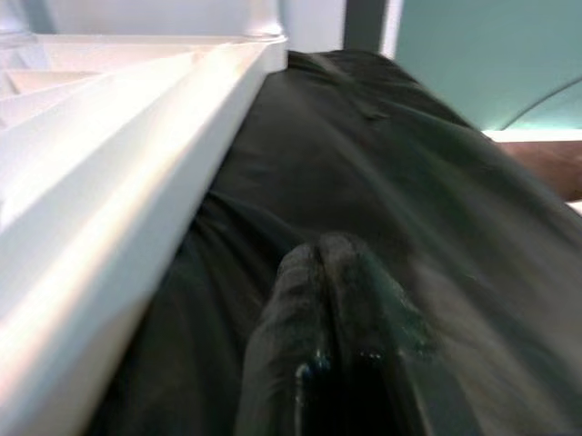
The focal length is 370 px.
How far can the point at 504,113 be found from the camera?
78.7cm

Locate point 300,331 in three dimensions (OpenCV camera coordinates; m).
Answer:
(0.001, 0.020, 0.061)

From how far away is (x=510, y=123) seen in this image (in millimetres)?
799

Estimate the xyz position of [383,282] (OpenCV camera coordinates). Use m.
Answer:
(0.017, 0.013, 0.070)

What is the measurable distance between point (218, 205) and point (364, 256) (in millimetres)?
89

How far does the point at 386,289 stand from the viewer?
0.069 m

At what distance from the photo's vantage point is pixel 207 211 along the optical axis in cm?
15.0

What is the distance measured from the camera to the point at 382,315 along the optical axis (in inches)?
2.48

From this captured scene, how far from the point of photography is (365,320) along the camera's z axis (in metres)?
0.063

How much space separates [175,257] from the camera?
12.9 centimetres

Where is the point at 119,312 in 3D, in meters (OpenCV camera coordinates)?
(-0.048, 0.028, 0.103)

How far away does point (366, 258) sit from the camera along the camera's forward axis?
0.247 ft

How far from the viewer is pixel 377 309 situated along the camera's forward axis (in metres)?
0.064
